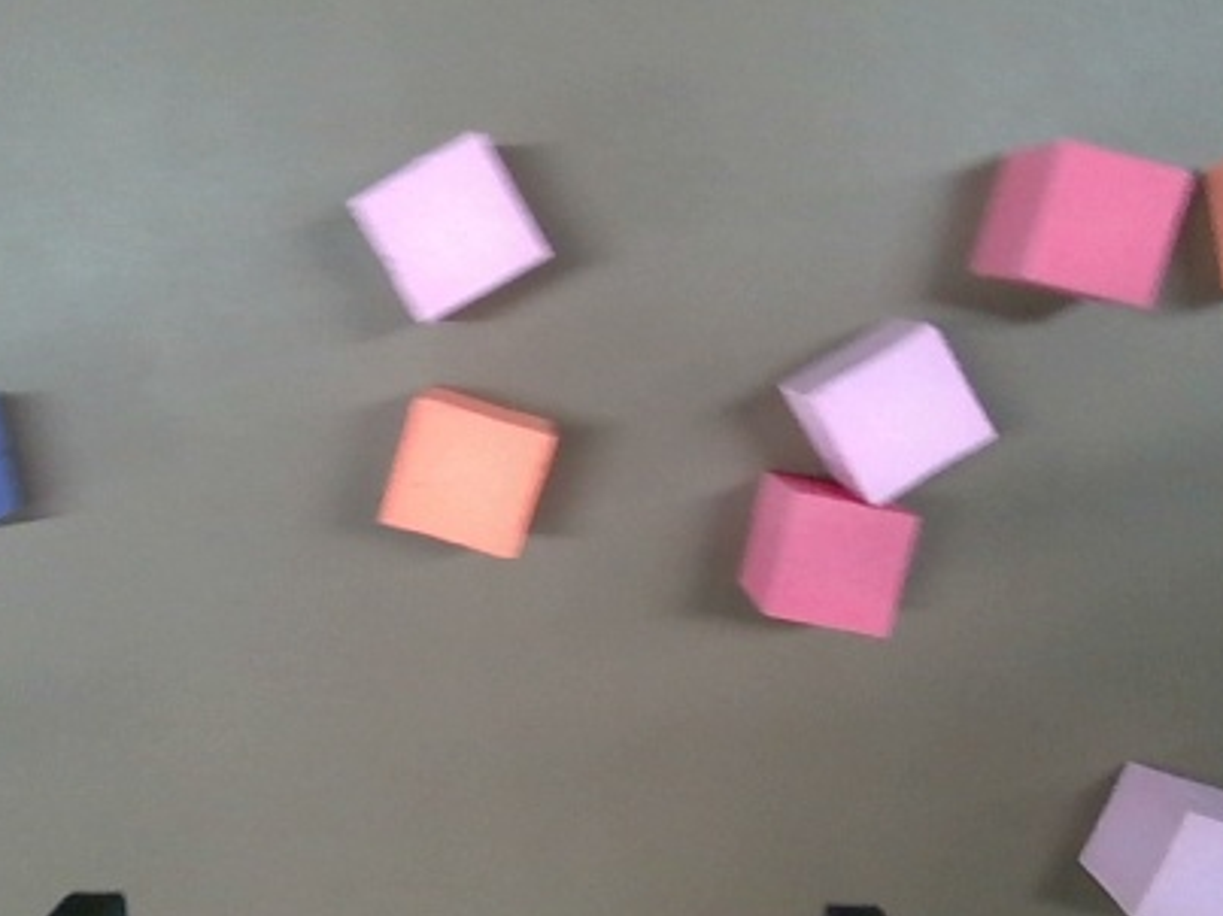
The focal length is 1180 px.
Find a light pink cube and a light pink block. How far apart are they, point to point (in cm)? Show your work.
Light pink cube: pixel (1178, 850), depth ≈ 57.0 cm
Light pink block: pixel (887, 404), depth ≈ 52.2 cm
Difference across the image ≈ 26.5 cm
Depth difference = 57.0 − 52.2 = 4.8 cm
Distance = √(difference across the image² + depth difference²) = √(26.5² + 4.8²) = 26.9 cm
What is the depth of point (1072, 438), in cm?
58.8
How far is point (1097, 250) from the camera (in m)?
0.51
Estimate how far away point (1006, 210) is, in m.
0.55
